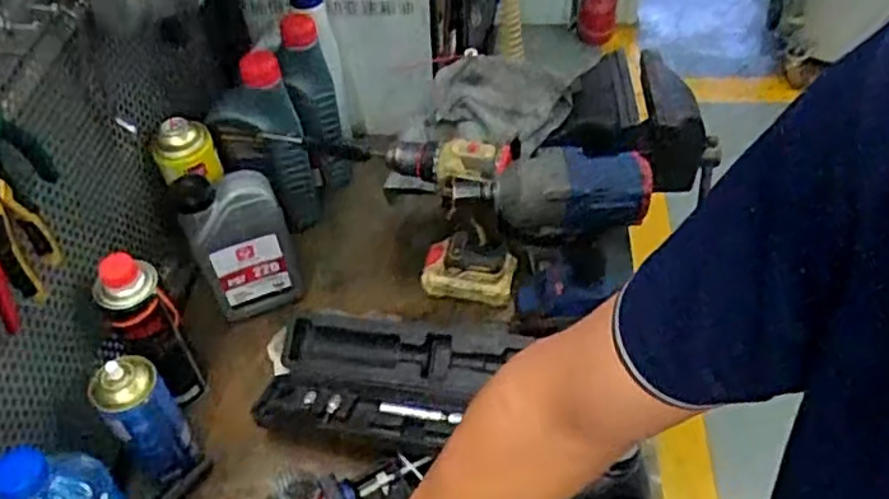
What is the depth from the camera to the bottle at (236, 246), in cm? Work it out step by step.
Edge pixels: (191, 174), (250, 317)
Real span across the line of sight ≈ 18.8 cm
Apparent span = sqrt((250 - 191)^2 + (317 - 174)^2) = 155 px
Focal length ≈ 740 px
Distance = focal length * real span / apparent span = 740 * 18.8 / 155 = 89.8 cm
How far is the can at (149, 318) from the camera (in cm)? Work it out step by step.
Edge pixels: (108, 253), (189, 404)
Real span across the line of sight ≈ 18.6 cm
Apparent span = sqrt((189 - 108)^2 + (404 - 253)^2) = 171 px
Distance = focal length * real span / apparent span = 740 * 18.6 / 171 = 80.5 cm
